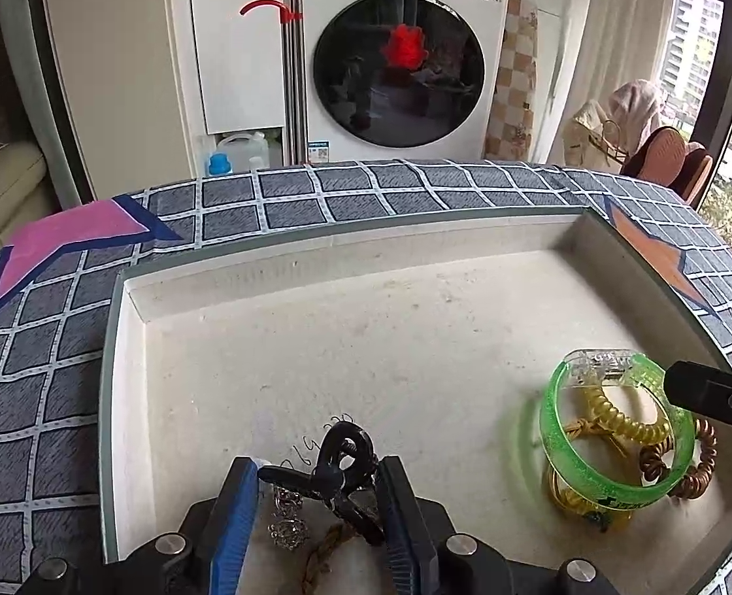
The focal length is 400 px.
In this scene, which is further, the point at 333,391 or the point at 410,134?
the point at 410,134

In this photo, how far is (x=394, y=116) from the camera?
1.111m

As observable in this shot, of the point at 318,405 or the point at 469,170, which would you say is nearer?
the point at 318,405

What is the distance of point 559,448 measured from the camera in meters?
0.130

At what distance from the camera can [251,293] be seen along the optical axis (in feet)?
0.644

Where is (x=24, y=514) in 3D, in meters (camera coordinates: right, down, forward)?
(-0.142, 0.085, 0.104)

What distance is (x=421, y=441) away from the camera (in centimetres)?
15.0

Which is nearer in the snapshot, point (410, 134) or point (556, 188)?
point (556, 188)

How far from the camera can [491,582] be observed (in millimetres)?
57

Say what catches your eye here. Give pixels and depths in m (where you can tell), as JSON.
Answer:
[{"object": "front-loading washing machine", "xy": [396, 59], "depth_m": 0.989}, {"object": "small silver earring", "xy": [288, 523], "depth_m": 0.117}, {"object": "pink star", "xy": [66, 245], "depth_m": 0.237}, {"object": "copper spiral hair tie", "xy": [697, 467]}, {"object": "shallow cream tray", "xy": [314, 337], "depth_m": 0.184}]

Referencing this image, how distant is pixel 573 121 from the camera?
86.4 centimetres

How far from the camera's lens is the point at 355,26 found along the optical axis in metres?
0.907

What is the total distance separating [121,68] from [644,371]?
0.920 m

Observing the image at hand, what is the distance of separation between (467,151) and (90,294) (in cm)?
126.9

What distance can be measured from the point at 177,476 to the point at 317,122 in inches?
44.00

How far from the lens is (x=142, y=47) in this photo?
1.978ft

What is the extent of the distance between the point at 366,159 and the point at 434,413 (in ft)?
3.748

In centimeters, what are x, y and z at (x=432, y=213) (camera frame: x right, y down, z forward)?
(3.6, -4.5, 21.2)
